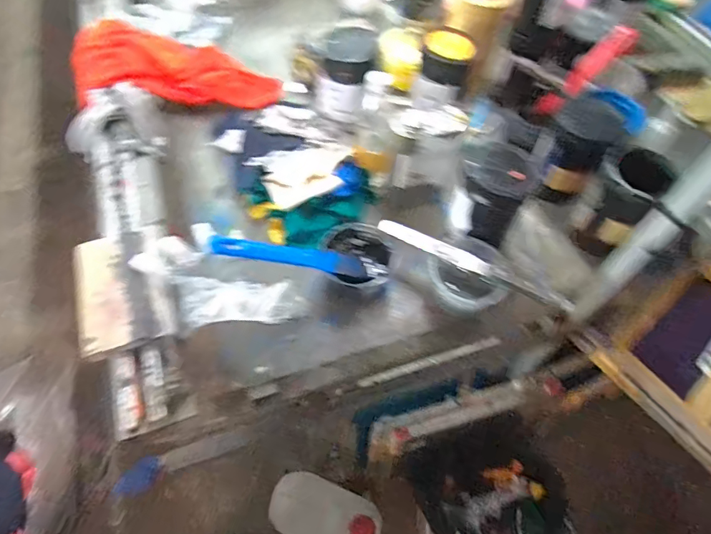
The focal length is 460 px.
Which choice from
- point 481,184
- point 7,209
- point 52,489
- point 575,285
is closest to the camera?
point 481,184

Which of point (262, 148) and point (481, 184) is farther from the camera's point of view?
point (262, 148)

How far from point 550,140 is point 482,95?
0.707 ft

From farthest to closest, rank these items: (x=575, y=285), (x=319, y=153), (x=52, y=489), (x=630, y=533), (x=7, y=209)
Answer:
(x=7, y=209), (x=52, y=489), (x=630, y=533), (x=319, y=153), (x=575, y=285)

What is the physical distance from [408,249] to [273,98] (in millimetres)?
462

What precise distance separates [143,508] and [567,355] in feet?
3.92

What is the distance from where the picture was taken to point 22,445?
1.14 metres

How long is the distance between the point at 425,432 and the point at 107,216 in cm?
73.8

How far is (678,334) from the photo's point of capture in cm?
99.4

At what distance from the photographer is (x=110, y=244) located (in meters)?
0.69

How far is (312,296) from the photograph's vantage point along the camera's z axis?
0.72 metres

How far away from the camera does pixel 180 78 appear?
89.7cm

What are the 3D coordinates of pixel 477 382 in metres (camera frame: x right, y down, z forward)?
(0.262, 0.247, 0.987)

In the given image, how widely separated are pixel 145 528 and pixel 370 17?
1417 millimetres

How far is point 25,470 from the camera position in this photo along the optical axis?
1115 mm

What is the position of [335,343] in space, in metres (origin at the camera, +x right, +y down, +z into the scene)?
(-0.030, 0.114, 0.684)

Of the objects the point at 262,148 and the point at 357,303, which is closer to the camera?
the point at 357,303

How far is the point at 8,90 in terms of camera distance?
1.93m

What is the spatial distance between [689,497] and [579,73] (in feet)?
2.82

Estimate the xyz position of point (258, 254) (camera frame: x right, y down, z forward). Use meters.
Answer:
(-0.127, -0.017, 0.600)

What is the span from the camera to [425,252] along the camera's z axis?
0.70 m

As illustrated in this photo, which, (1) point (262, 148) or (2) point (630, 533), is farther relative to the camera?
(2) point (630, 533)

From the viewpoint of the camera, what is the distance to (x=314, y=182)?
2.527 ft
